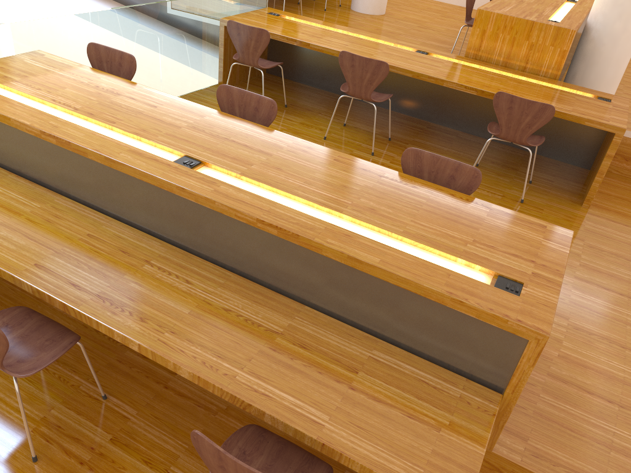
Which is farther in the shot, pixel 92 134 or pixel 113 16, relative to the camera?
pixel 113 16

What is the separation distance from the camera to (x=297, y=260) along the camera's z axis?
2.11 metres

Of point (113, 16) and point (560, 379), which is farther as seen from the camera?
point (113, 16)

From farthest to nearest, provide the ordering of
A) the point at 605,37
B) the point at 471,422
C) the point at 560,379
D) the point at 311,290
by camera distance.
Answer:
the point at 605,37, the point at 560,379, the point at 311,290, the point at 471,422

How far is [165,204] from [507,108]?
7.73 ft

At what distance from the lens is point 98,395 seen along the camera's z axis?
7.94 ft

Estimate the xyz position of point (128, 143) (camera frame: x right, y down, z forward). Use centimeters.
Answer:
(-86, -43, 251)

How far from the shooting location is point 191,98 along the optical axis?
461 cm

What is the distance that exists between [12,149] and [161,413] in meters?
1.47

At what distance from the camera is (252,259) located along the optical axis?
2223 millimetres

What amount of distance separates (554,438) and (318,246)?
3.96 feet

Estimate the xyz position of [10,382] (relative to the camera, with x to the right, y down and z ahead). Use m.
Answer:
(-1.35, 0.65, 2.42)

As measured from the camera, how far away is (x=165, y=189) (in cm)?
226

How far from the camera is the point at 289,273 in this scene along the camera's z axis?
2159 millimetres

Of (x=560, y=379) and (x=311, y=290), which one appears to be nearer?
(x=311, y=290)

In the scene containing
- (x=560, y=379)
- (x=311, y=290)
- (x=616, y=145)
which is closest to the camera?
(x=311, y=290)

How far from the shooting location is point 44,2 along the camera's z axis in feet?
37.8

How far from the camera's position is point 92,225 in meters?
2.45

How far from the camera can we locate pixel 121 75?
3302mm

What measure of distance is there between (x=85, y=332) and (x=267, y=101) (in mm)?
1498

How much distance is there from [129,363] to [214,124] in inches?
48.7

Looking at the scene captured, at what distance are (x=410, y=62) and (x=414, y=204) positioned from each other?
2196 mm

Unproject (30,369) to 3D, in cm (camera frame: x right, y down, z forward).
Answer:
(-106, 49, 203)
